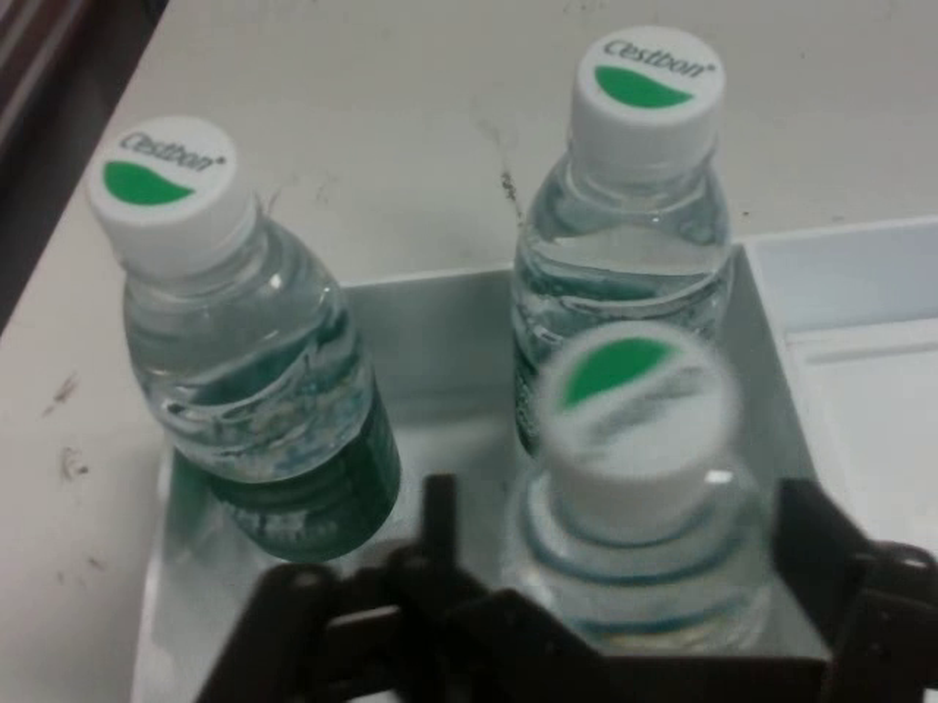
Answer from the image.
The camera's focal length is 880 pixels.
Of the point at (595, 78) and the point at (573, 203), the point at (573, 203) is lower.
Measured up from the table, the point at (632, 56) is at 188 mm.
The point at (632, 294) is 136 mm above the table.
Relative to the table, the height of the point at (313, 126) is 0 mm.
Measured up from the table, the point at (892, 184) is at 0 mm.
